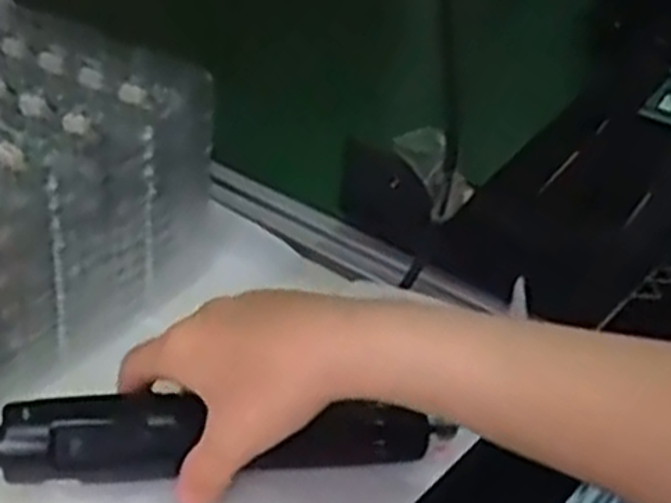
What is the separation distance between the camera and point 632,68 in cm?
96.7

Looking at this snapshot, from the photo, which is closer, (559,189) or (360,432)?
(360,432)

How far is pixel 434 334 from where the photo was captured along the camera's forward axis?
0.392 metres

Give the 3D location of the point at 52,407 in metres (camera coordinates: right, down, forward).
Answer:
(-0.126, 0.070, 0.452)

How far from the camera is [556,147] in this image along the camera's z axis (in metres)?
1.031

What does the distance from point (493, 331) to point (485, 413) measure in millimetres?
31

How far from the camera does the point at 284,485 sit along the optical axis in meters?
0.476

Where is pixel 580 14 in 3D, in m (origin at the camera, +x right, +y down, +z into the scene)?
(0.226, -0.221, 1.022)

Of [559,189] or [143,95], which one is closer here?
[143,95]

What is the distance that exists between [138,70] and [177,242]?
0.340 feet

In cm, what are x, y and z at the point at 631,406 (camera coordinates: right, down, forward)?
(10.1, 5.4, 37.3)

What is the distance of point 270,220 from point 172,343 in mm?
268

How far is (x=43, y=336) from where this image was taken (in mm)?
514

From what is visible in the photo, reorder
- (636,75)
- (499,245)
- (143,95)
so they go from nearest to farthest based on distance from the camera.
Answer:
(143,95) → (499,245) → (636,75)

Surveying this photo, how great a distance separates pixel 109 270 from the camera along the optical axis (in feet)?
1.769

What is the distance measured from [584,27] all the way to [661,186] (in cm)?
17.6

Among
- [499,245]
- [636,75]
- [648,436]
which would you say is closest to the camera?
[648,436]

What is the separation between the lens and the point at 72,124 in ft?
1.693

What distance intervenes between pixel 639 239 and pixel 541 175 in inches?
4.44

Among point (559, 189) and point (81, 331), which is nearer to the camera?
point (81, 331)

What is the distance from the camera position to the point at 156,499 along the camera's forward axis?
0.458 metres

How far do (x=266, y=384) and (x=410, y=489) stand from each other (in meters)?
0.109

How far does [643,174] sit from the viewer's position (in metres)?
0.937
